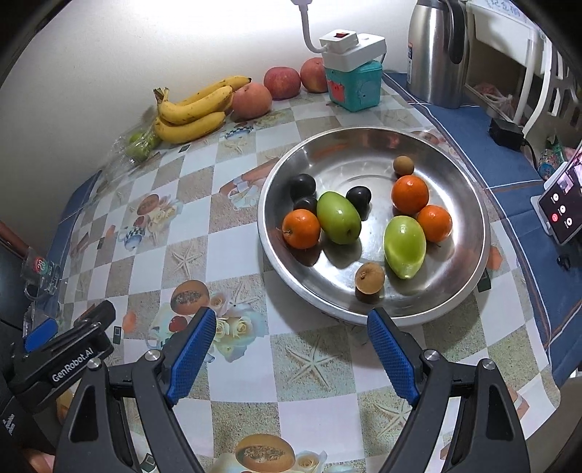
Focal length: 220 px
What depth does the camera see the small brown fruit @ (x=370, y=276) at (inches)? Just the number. 6.7
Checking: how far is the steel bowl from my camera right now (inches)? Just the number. 10.0
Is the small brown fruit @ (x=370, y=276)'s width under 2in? Yes.
